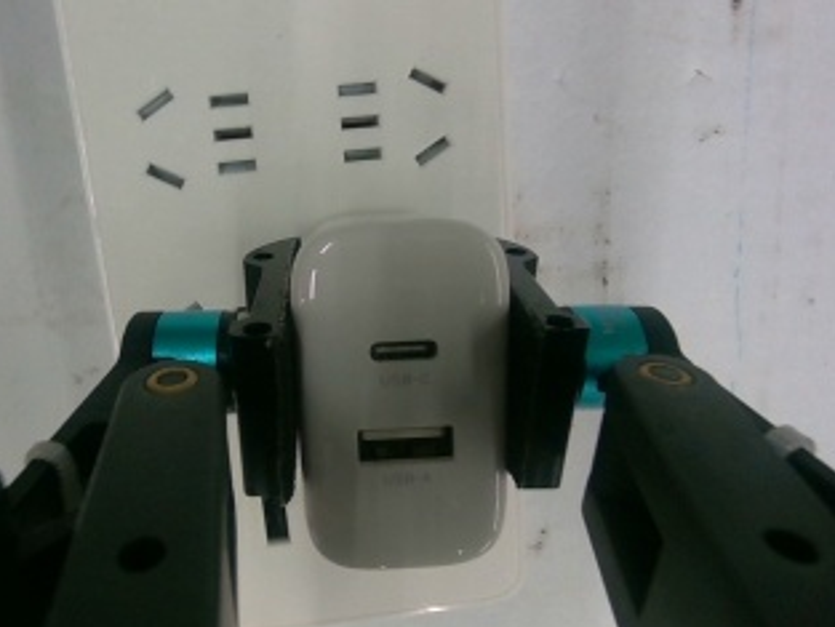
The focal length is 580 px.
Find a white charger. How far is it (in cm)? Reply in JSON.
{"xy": [398, 278], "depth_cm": 8.5}
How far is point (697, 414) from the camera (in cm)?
6.5
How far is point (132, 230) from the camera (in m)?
0.116
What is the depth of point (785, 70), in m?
0.150
